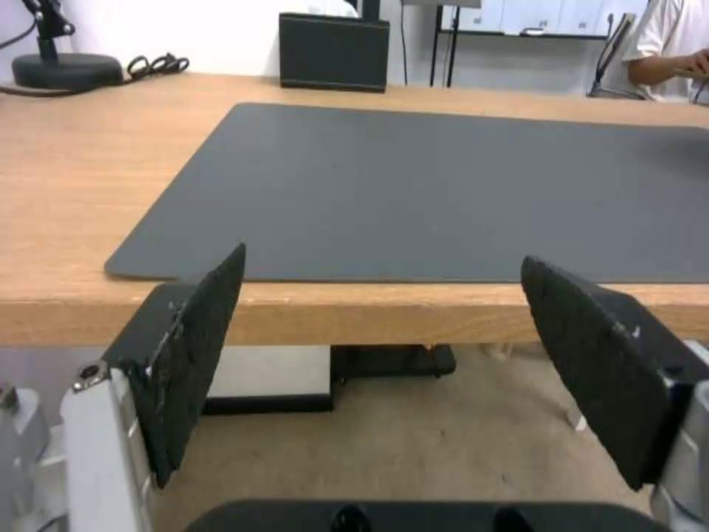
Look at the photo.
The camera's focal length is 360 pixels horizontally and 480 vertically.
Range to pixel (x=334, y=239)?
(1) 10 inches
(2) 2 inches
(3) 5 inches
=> 1
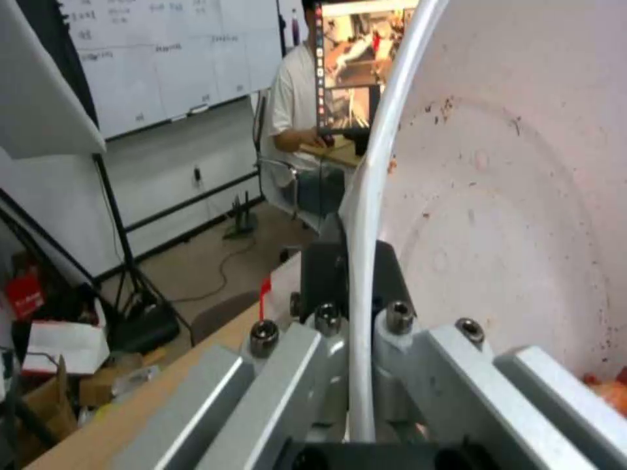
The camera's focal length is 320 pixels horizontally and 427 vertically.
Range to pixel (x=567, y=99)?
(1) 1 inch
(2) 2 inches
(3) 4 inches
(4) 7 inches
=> 4
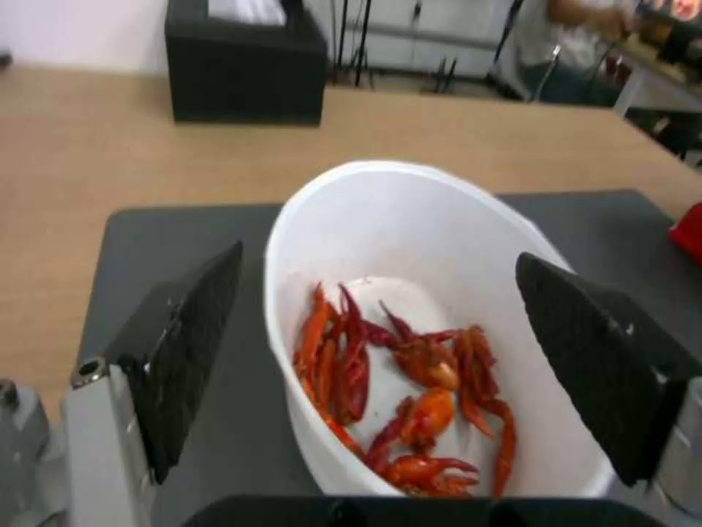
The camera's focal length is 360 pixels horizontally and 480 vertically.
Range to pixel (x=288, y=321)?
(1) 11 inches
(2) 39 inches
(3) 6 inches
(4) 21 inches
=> 1
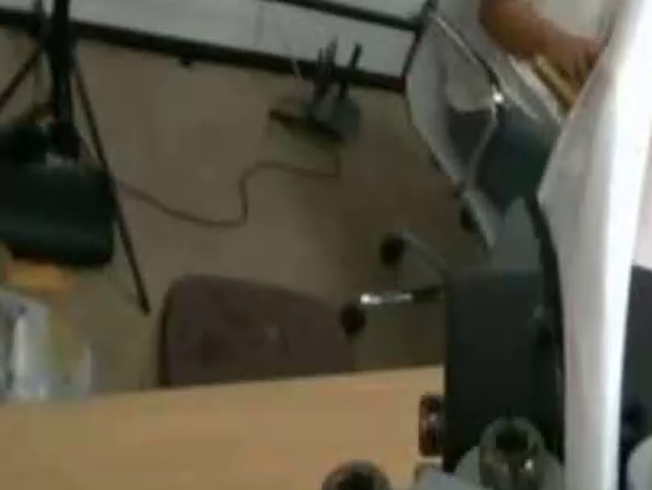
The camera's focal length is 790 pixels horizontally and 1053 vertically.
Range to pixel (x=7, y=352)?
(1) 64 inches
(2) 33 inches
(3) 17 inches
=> 1
